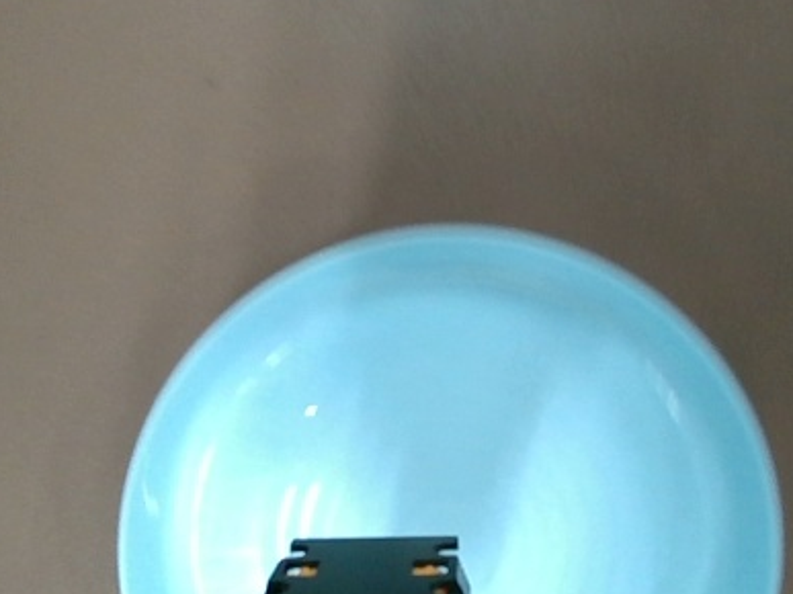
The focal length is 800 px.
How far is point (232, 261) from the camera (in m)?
0.232
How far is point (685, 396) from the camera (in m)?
0.227
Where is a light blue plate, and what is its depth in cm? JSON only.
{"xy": [482, 386], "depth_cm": 22.9}
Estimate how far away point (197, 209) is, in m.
0.230
